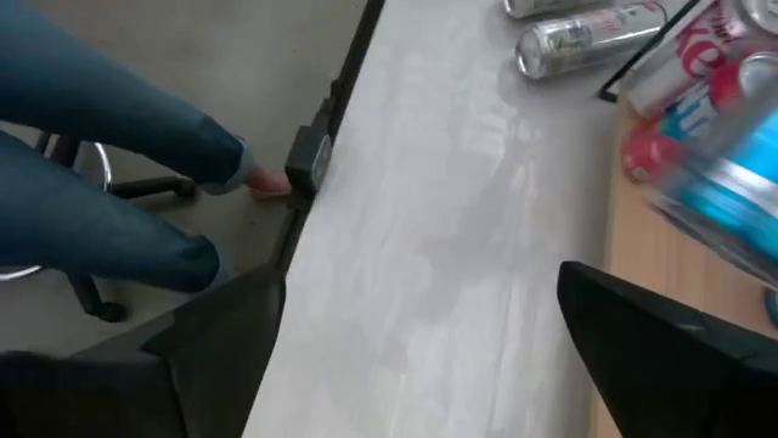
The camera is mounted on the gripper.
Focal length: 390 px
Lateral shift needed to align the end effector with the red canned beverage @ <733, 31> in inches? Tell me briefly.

For the red canned beverage @ <733, 31>: 9.7 inches right.

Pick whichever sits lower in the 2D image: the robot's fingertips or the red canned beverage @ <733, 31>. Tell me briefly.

In the 2D image, the robot's fingertips appear lower than the red canned beverage @ <733, 31>.

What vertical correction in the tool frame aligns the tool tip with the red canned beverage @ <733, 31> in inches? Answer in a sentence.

Move 3.4 inches up.

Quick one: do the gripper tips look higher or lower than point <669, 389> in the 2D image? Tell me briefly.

The gripper tips are higher in the 2D image.

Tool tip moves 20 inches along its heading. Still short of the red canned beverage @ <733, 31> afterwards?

No

